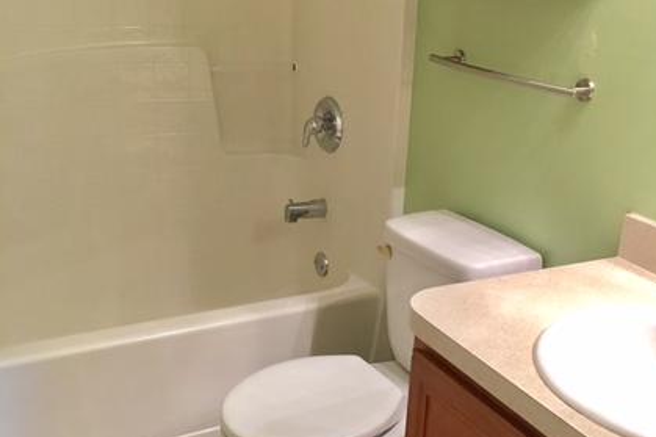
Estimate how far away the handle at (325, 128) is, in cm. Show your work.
Edge pixels: (327, 96), (327, 154)
Actual size ≈ 18.5 cm
Size in pixels = 154 - 96 = 58 px
Focal length ≈ 840 px
Distance = focal length × actual size / size in pixels = 840 × 18.5 / 58 = 267.9 cm
